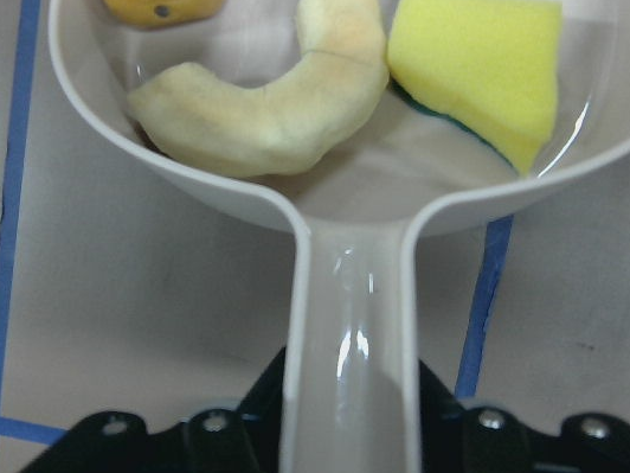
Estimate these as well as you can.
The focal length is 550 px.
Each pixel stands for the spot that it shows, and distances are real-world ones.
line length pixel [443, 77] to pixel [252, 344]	15 cm.
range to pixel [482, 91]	21 cm.
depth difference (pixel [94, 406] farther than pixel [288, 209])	14 cm.
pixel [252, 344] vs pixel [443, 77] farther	Pixel [252, 344].
